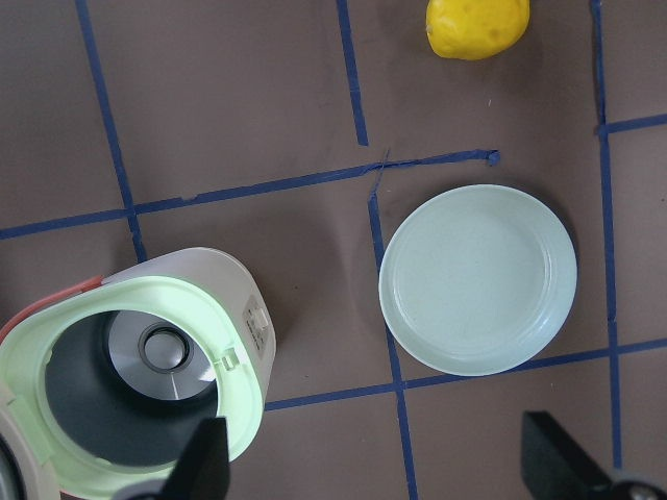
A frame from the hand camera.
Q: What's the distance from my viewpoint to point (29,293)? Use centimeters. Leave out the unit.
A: 50.7
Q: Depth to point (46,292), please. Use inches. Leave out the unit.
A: 19.9
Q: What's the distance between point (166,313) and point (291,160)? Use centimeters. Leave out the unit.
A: 21.3
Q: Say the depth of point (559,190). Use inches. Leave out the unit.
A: 19.2
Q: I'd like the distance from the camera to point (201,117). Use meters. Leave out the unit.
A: 0.470
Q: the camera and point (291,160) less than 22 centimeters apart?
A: no
